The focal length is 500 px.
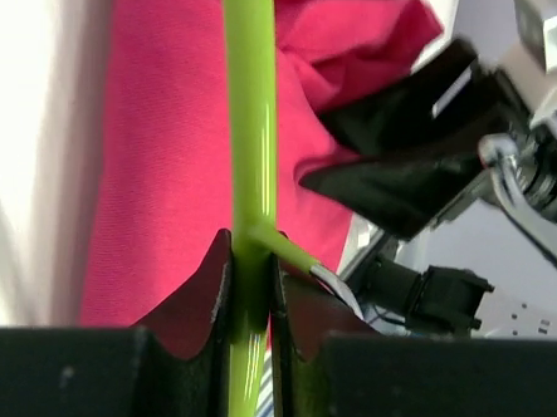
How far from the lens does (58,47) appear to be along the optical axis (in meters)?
0.182

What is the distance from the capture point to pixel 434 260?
966 mm

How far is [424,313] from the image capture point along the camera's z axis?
59.6 cm

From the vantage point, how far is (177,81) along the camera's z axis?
202 mm

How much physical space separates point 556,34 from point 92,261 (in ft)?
0.816

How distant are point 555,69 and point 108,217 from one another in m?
0.238

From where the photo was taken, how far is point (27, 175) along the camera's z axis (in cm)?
19.0

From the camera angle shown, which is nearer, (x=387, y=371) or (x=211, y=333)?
(x=387, y=371)

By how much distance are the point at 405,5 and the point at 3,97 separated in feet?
0.822

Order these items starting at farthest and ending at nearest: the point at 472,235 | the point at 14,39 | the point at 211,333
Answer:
the point at 472,235
the point at 14,39
the point at 211,333

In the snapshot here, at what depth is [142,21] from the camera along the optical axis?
191 millimetres

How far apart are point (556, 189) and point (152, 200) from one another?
25.3cm

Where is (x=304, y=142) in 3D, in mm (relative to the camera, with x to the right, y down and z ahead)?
(15, -39, 289)

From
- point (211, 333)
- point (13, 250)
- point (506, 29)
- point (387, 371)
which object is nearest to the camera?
point (387, 371)

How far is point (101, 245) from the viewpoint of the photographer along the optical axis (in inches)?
8.47

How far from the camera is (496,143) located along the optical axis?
257 millimetres

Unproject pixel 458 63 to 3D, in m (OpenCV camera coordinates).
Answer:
(0.114, -0.092, 0.311)

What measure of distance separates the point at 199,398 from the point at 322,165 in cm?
25.7

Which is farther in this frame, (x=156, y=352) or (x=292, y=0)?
(x=292, y=0)

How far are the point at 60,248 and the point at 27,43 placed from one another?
9.1 cm

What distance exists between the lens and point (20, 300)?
0.209 meters

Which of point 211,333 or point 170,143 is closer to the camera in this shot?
point 211,333

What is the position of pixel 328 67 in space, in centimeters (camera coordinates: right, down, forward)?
(3.2, -9.0, 31.1)
